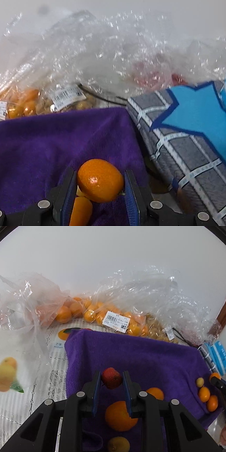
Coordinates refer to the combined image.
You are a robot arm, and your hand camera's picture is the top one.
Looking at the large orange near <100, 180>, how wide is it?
34mm, roughly.
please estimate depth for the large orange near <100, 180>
104mm from the camera.
